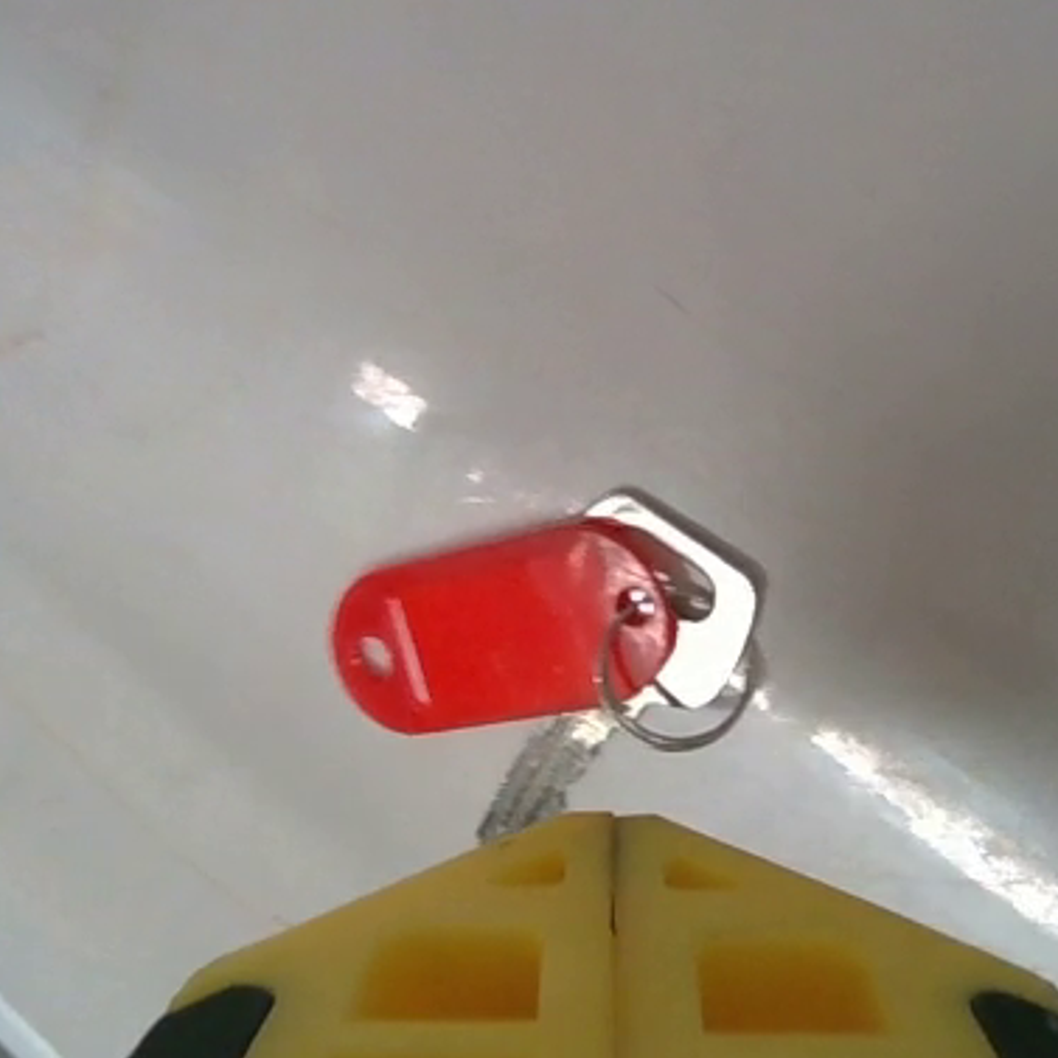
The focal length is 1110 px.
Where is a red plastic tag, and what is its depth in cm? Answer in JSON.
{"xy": [475, 635], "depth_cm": 13.6}
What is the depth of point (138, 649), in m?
0.161
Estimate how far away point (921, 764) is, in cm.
12.1
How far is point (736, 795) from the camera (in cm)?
13.0
